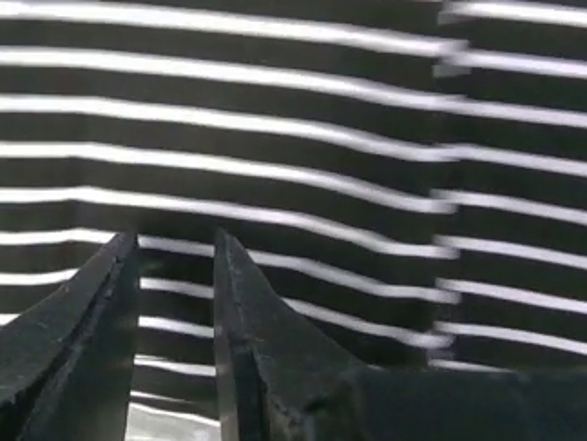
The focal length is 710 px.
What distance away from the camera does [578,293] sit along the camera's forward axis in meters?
0.162

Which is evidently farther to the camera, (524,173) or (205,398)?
(205,398)

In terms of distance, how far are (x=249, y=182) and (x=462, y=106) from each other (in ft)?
0.154

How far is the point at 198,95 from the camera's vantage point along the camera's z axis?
0.149m

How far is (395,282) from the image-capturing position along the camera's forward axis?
163 mm

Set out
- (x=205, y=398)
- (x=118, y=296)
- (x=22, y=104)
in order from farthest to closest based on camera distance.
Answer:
(x=205, y=398) > (x=22, y=104) > (x=118, y=296)

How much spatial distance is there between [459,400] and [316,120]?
0.390ft

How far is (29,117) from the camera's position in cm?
15.2

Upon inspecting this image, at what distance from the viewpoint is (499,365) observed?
16.9cm

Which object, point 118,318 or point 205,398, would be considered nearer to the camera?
point 118,318

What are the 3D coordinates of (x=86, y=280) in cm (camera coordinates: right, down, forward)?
(-3.4, 1.0, 11.3)

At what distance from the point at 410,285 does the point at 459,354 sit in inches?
0.79

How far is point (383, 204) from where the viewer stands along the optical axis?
156 mm

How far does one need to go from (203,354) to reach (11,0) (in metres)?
0.092

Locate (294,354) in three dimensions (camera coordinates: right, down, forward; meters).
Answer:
(0.000, 0.016, 0.086)

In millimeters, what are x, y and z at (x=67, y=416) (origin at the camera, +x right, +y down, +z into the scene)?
(-27, 24, 85)

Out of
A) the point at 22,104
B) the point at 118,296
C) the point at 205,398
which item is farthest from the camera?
the point at 205,398

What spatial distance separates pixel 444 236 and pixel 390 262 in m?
0.013

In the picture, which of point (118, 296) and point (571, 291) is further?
point (571, 291)

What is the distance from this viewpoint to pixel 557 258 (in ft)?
0.522

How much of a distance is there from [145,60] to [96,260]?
0.047 meters

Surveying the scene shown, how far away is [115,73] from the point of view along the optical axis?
14.8 centimetres

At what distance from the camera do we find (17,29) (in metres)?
0.145
